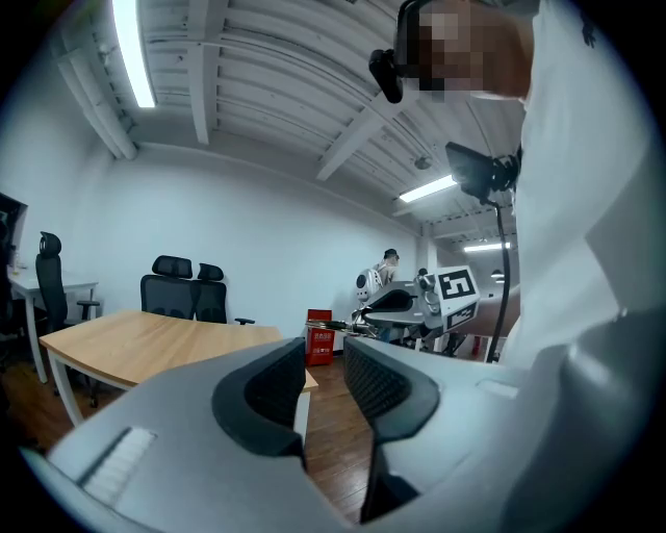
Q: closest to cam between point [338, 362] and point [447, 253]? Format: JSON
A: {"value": "point [338, 362]"}
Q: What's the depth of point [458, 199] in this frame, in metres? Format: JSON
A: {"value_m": 1.81}
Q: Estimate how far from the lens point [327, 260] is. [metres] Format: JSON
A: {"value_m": 1.84}
